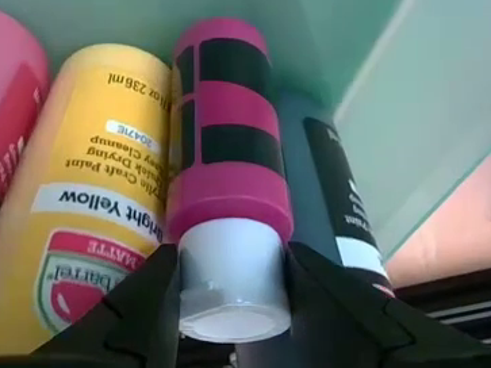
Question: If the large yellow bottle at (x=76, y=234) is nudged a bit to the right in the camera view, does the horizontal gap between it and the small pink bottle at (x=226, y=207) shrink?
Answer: yes

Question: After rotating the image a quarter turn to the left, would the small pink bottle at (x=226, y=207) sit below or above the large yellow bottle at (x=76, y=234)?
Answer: above

